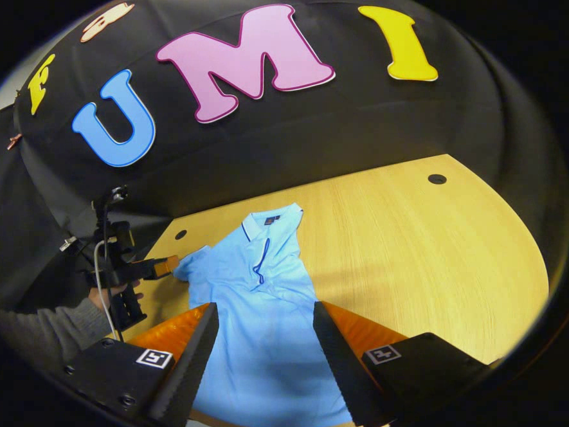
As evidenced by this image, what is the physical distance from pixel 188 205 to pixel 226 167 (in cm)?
24.8

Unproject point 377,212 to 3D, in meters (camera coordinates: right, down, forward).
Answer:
(0.211, -0.003, 0.434)

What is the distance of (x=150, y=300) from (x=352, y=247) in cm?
55.9

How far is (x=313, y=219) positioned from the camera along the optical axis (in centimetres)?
49.1

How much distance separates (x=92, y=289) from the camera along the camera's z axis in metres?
0.190

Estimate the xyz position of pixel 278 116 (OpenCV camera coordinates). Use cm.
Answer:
(-1.0, -27.4, 46.0)

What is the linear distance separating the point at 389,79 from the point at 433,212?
1.260 ft

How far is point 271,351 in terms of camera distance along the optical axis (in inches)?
9.83

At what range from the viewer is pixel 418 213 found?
0.382 meters

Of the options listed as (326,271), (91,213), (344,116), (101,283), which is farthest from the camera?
(91,213)

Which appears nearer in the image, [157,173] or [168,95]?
[168,95]

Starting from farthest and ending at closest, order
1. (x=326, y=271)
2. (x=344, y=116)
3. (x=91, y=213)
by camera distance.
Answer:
(x=91, y=213) → (x=344, y=116) → (x=326, y=271)

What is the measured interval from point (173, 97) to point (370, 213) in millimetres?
572

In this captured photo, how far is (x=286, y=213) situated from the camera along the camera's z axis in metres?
0.551

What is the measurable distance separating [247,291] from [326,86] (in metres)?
0.551

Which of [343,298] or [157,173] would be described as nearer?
[343,298]

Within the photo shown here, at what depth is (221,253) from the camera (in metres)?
0.508

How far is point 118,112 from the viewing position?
0.365 m

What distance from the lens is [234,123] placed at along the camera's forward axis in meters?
0.467

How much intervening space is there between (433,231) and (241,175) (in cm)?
53.2

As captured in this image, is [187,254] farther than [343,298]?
Yes

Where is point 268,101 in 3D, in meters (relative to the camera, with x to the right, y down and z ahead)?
(-0.031, -0.305, 0.429)

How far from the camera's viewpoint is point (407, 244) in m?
0.337
